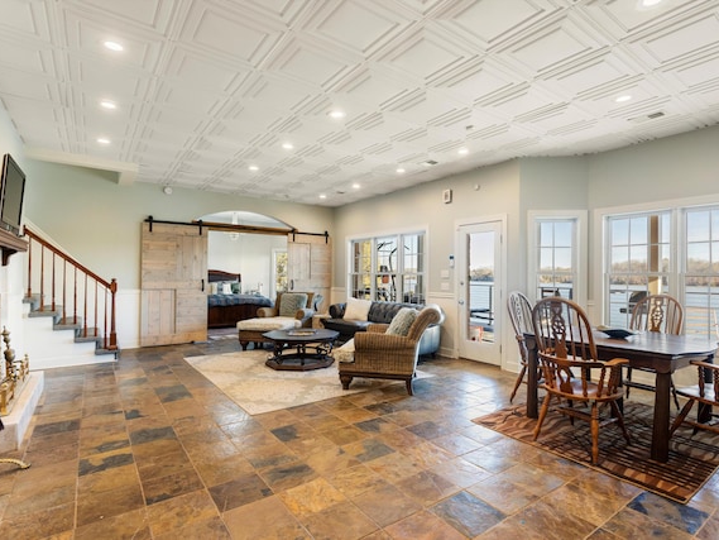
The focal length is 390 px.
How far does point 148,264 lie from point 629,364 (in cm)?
707

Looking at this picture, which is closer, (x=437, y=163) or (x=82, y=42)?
(x=82, y=42)

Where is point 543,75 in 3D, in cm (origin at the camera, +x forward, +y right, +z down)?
(309, 148, -156)

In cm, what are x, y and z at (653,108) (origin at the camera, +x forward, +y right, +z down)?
(361, 278, -153)

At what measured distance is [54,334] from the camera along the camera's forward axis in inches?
214

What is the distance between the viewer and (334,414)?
3632 millimetres

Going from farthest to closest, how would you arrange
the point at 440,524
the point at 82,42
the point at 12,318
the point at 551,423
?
1. the point at 12,318
2. the point at 551,423
3. the point at 82,42
4. the point at 440,524

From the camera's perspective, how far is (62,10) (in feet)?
8.22

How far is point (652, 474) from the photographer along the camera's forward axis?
2469 millimetres

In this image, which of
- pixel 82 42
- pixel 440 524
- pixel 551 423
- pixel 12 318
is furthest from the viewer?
pixel 12 318

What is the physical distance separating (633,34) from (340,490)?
3.47 meters

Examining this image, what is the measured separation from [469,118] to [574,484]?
330cm

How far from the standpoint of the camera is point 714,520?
202cm

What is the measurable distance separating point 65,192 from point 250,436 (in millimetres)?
5562

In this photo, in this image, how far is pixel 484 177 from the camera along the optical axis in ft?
18.9

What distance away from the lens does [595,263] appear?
5.04 meters

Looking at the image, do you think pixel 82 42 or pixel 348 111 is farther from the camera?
pixel 348 111

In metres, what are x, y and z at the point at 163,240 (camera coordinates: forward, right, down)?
(7.13, -3.46, -0.52)

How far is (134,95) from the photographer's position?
3645 mm

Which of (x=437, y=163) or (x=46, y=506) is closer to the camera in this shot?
(x=46, y=506)

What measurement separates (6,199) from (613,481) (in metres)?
5.12

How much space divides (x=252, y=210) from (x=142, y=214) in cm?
197

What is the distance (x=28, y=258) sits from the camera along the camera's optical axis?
5.88m
